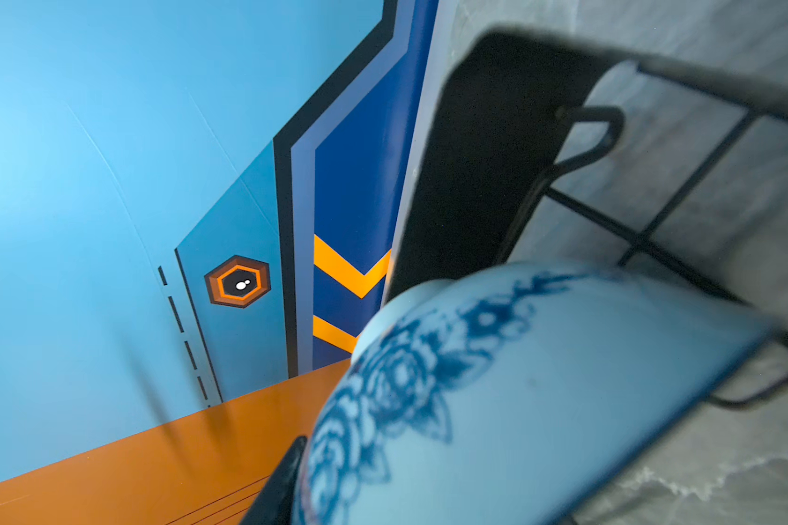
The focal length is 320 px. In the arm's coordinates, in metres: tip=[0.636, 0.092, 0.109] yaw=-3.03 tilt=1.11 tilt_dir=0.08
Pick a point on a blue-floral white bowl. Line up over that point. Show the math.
Blue-floral white bowl: at (450, 463)
Going straight down, the gripper lands at: (560, 361)
Offset right in the image ≈ 0.032 m, ignoring height (the point only appears left of the landing spot because of the viewpoint)
Offset up in the image ≈ 0.037 m, ignoring height (the point only appears below the landing spot because of the viewpoint)
Image right, in the arm's axes = (cos(yaw), sin(yaw)) = (cos(-3.03), sin(-3.03)) = (-0.994, -0.111)
Image up, in the arm's axes = (-sin(yaw), cos(yaw)) = (0.111, -0.994)
Move = offset right * image right + offset up * image up = 0.032 * (-0.994, -0.111) + 0.037 * (0.111, -0.994) = (-0.028, -0.040) m
Target = tip + move = (0.636, 0.092) + (-0.028, -0.040) = (0.608, 0.052) m
Length of the move = sqrt((-0.028)^2 + (-0.040)^2) = 0.049 m
Lined up before the move (within 0.02 m)? 0.049 >= 0.02, so no
